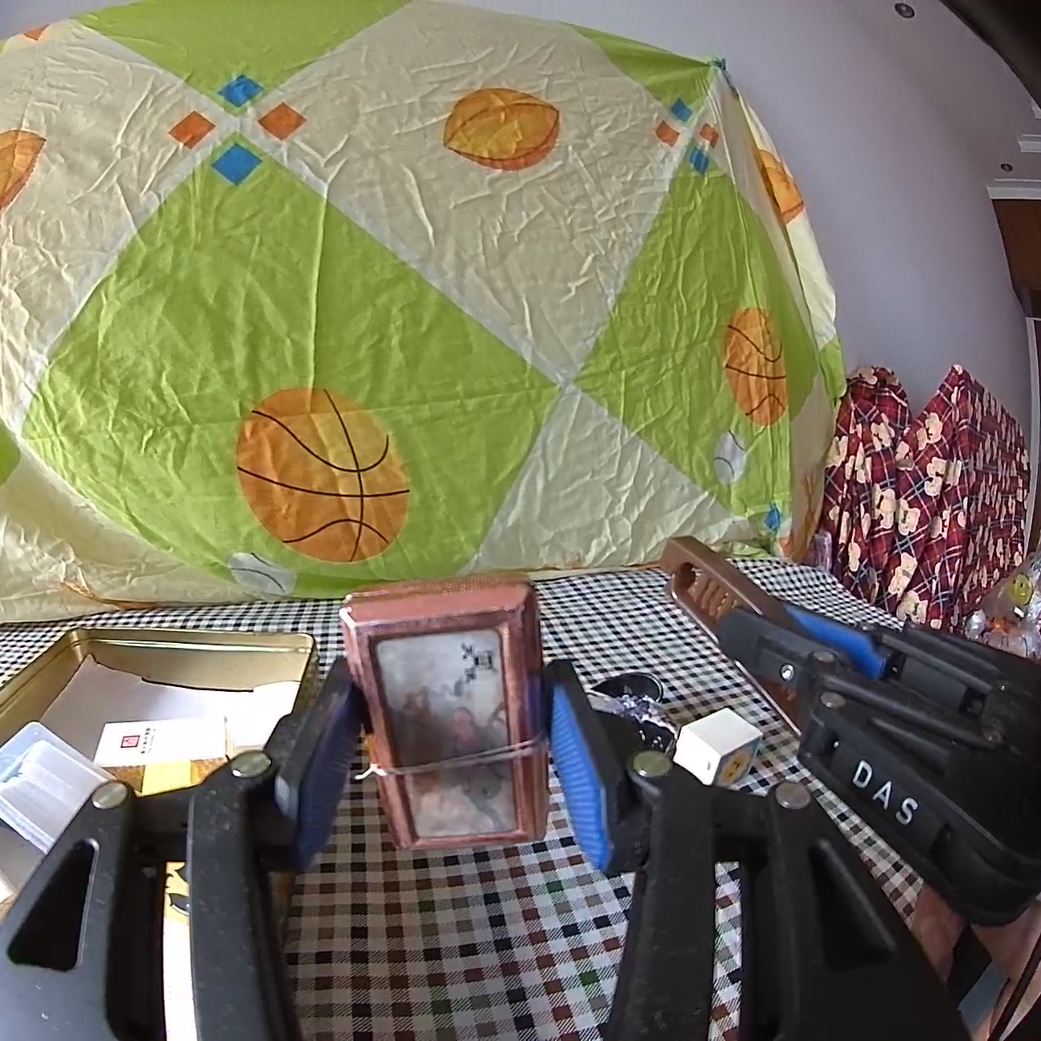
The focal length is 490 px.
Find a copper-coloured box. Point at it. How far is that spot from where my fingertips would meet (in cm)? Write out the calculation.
Where the fingertips would meet: pixel (450, 675), depth ≈ 13.1 cm
Copper-coloured box: pixel (450, 681), depth ≈ 10.3 cm
Forward = object depth - fingertip depth = 10.3 - 13.1 = -2.8 cm
Right of the fingertips ≈ 0.0 cm
Down from the fingertips ≈ -0.6 cm
Distance = √(forward² + right² + down²) = √((-2.8)² + 0.0² + (-0.6)²) = 2.9 cm
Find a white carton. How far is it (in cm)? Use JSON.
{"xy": [162, 741], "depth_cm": 20.8}
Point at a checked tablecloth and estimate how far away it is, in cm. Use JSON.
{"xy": [450, 922], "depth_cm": 15.3}
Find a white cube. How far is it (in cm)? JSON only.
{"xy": [718, 745], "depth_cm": 20.5}
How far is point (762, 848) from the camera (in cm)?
5.8
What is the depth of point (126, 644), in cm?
29.0
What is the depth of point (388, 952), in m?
0.137
